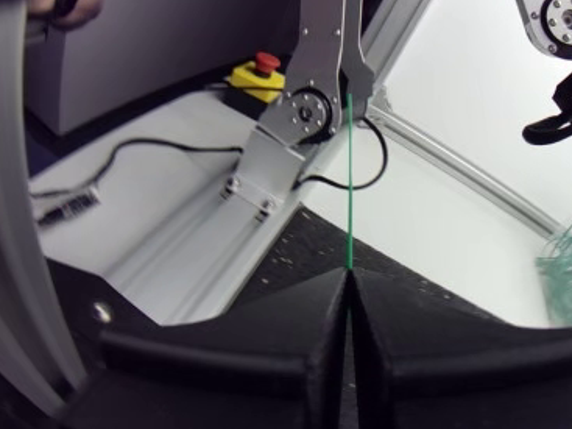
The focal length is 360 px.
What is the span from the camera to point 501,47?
0.521m

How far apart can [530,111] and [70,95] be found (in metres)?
1.443

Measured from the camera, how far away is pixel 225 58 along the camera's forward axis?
80.78 inches

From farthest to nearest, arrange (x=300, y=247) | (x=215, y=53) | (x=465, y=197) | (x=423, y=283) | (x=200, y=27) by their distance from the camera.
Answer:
(x=215, y=53) > (x=200, y=27) > (x=465, y=197) > (x=423, y=283) > (x=300, y=247)

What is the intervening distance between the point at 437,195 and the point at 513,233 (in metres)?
0.197

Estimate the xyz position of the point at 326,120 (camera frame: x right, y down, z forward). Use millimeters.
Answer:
(32, -77, 284)

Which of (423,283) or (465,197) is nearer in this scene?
(423,283)

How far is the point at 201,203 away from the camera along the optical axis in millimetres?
312

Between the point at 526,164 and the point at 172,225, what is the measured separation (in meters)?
0.687

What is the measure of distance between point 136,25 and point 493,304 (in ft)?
4.921

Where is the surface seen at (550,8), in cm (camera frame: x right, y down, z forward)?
(17.4, -13.9, 15.9)

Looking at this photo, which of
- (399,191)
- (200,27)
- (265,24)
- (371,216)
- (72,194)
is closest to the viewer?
(72,194)

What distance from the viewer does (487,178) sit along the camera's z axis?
638 mm

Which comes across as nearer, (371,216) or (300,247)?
(300,247)

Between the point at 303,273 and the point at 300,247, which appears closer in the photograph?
the point at 303,273

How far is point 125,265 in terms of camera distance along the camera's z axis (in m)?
0.239

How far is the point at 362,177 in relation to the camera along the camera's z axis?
1.710 ft

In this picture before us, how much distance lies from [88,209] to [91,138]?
1152 millimetres

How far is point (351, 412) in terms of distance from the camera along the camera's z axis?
0.239 metres

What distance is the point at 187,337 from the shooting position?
0.048 metres

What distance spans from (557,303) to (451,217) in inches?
9.11

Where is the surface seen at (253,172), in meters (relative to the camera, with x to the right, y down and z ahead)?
(-0.032, -0.040, 0.338)

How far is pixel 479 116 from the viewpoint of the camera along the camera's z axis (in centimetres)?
60.8
